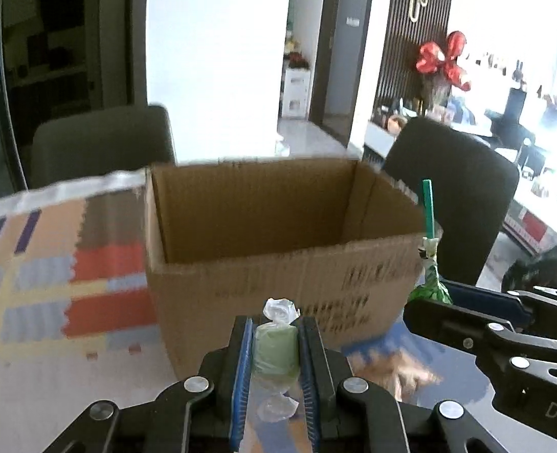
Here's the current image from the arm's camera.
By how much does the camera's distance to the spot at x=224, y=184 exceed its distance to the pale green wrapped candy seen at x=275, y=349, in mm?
198 millimeters

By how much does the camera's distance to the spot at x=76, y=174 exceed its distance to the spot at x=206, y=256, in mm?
275 millimeters

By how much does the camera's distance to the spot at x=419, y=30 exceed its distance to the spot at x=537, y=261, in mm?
1576 millimeters

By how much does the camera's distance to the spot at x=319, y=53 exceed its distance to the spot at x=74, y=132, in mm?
2537 millimeters

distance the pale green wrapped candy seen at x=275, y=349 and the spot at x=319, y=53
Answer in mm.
3673 millimeters

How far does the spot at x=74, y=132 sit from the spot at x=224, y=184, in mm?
564 millimeters

